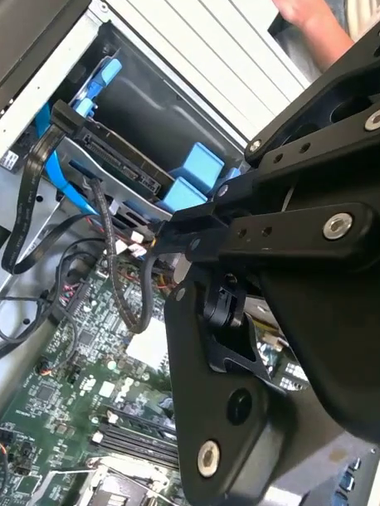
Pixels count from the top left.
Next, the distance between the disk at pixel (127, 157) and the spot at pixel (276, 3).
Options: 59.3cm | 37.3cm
59.3cm
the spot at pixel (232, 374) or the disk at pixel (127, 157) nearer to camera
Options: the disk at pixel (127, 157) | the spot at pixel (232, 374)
the spot at pixel (232, 374)
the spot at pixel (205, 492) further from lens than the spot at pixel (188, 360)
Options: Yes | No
No
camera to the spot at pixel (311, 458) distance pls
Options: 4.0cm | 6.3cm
6.3cm
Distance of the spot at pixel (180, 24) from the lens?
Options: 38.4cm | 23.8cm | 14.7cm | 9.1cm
38.4cm
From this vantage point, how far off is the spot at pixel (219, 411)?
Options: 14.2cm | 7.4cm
7.4cm
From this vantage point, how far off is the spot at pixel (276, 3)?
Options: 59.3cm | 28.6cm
59.3cm
